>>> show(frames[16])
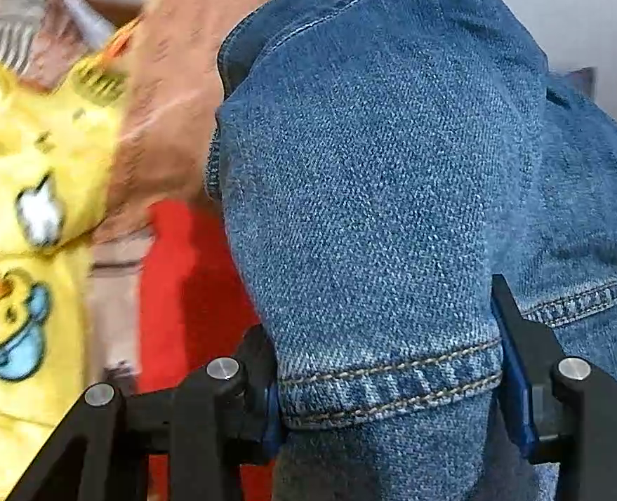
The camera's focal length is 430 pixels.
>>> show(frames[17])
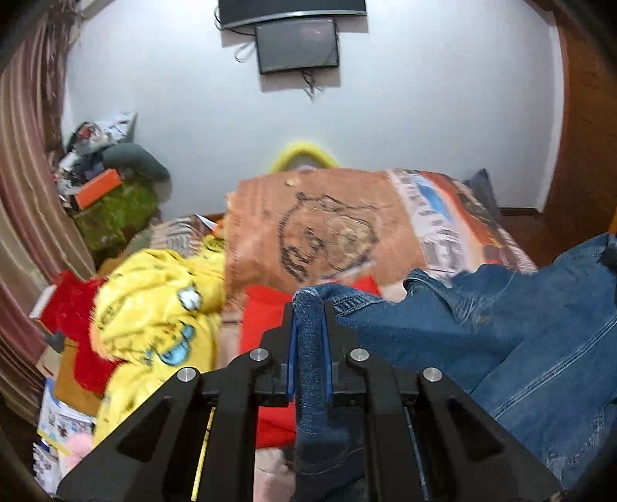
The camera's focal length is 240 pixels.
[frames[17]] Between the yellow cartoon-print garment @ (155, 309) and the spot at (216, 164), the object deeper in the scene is the spot at (216, 164).
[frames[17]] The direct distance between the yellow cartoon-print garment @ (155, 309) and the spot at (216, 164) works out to 1169 mm.
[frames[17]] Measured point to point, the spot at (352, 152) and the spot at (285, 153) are 374 mm apart.
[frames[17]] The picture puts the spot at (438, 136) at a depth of 1159 mm.
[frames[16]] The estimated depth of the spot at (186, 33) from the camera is 367 mm.
